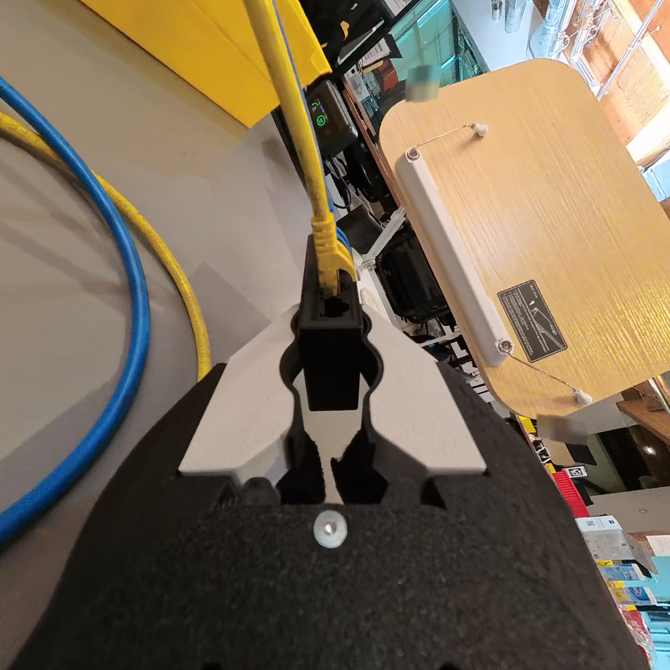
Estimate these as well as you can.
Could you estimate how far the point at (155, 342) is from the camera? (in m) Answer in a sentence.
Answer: The point at (155, 342) sits 0.13 m from the camera.
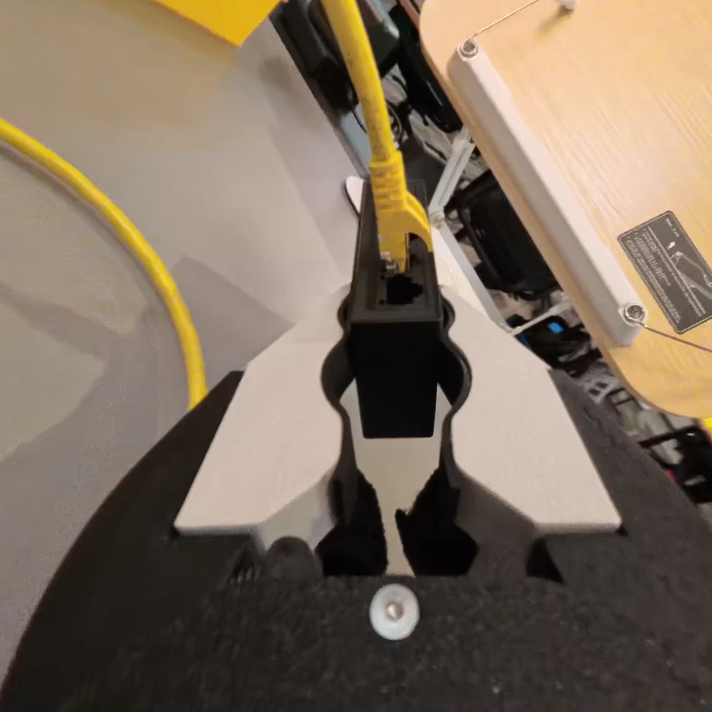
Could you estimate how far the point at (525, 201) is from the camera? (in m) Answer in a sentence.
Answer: The point at (525, 201) sits 0.24 m from the camera.
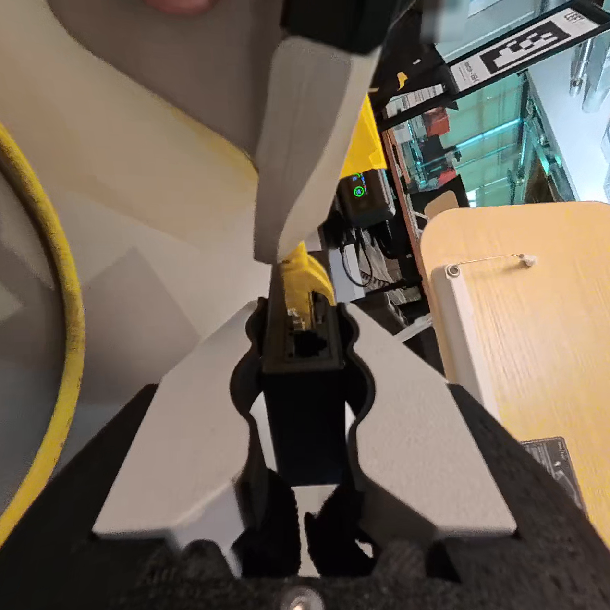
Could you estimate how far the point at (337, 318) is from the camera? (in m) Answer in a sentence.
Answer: The point at (337, 318) sits 0.12 m from the camera.
